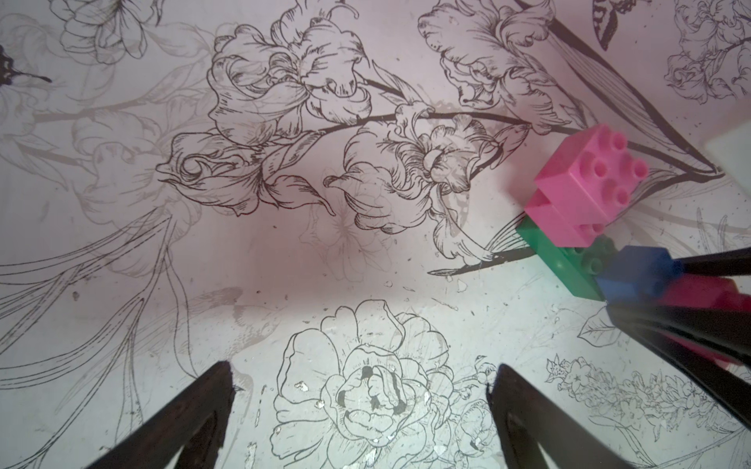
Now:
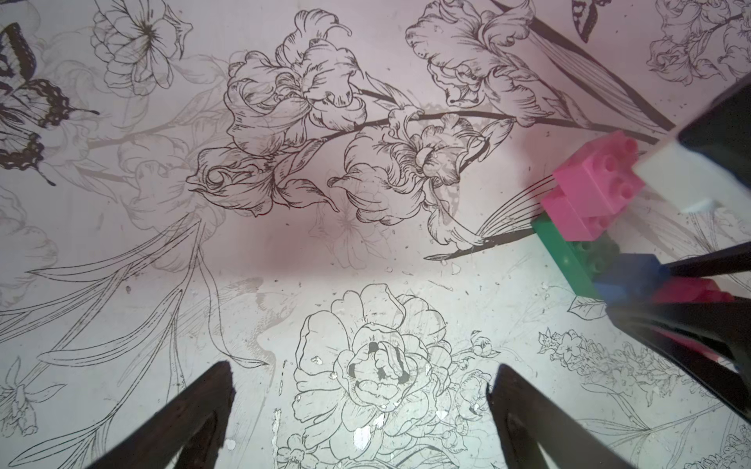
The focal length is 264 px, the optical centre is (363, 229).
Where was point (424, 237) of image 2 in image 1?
[429, 249]
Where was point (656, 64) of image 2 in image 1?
[673, 79]
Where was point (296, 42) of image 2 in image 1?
[295, 19]
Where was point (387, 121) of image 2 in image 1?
[394, 117]
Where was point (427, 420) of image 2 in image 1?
[424, 456]
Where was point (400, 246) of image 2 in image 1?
[402, 258]
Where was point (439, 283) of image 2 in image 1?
[443, 301]
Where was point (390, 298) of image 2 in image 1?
[388, 316]
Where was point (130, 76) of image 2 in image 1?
[93, 39]
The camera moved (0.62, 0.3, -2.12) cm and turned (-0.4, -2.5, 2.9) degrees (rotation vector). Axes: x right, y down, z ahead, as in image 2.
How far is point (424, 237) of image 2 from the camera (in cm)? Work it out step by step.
In image 1: (429, 249)
Lens distortion: small
Without the rotation = (429, 249) rotated by (0.4, 2.5, -2.9) degrees = (442, 244)
Disparity in x = 442 − 424 = 18 px
Pixels from centre = 442 − 363 = 79 px
Depth = (focal length × move right − pixels from centre × move ahead) ÷ disparity = (264 × 0.62 − 79 × (-2.12)) ÷ 18 = (163.68 − (-167.48)) ÷ 18 = 331.16 ÷ 18 = 18.4 cm
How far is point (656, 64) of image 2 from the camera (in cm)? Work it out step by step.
In image 1: (673, 79)
Lens distortion: small, but non-square pixels can throw off triangulation
Estimated depth ≈ 21.9 cm
